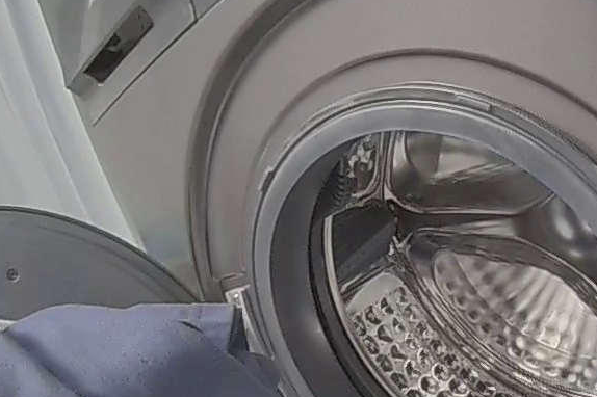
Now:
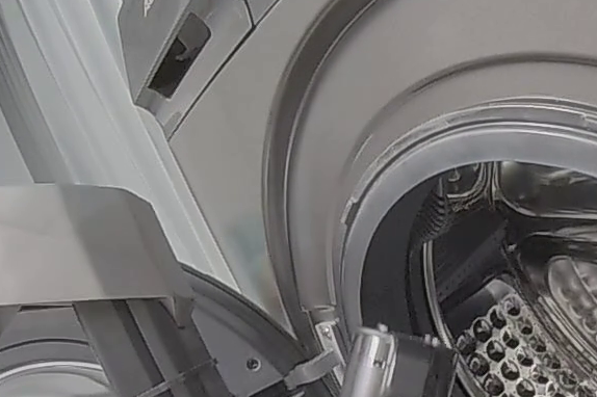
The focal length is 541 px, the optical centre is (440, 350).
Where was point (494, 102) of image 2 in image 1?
[389, 86]
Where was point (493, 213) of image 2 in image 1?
[384, 211]
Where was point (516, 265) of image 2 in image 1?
[404, 259]
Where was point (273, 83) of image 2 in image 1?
[207, 69]
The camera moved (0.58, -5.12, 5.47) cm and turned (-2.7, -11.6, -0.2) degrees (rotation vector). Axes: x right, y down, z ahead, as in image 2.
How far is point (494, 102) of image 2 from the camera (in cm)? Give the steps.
Same point in image 1: (389, 86)
Lens distortion: too large to triangulate
Depth ≈ 20.3 cm
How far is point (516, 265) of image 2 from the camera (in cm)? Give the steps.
Same point in image 1: (404, 259)
Lens distortion: small
With the camera's turn undone = (404, 259) rotated by (2.7, 11.6, 0.2) degrees = (515, 232)
Disparity in y = 232 - 265 = -33 px
Pixels from centre = 232 - 350 = -118 px
Depth = (focal length · move down - pixels from centre · move ahead) / disparity = (541 · (-5.12) - (-118) · 5.47) / (-33) = (-2769.92 - (-645.46)) / (-33) = -2124.46 / (-33) = 64.4 cm
